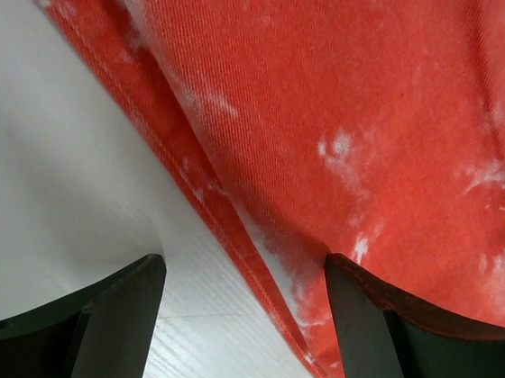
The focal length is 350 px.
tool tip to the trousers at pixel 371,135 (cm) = 7.8
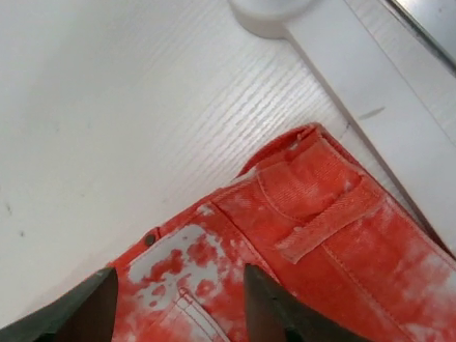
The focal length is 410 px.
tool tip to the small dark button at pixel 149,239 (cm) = 9.0
